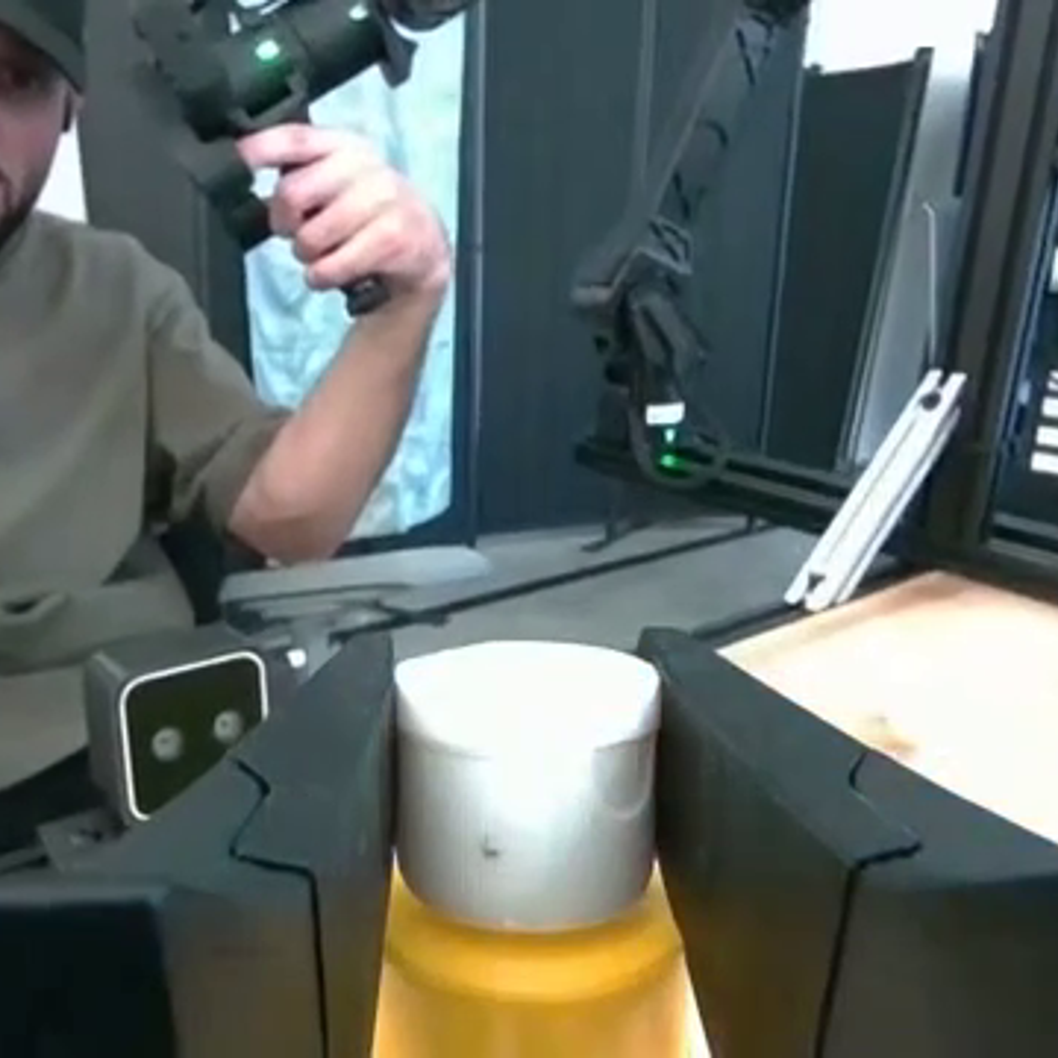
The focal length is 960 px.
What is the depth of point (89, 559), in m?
0.74
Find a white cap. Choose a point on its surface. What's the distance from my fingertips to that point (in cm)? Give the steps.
Where the fingertips would meet: at (533, 690), depth ≈ 10.9 cm
White cap: at (524, 715), depth ≈ 8.7 cm
Forward = object depth − fingertip depth = 8.7 − 10.9 = -2.2 cm
Right of the fingertips ≈ -0.3 cm
Down from the fingertips ≈ -0.1 cm
Straight-line distance = √(forward² + right² + down²) = √((-2.2)² + (-0.3)² + (-0.1)²) = 2.2 cm
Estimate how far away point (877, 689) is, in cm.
38.5
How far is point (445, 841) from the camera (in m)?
0.09
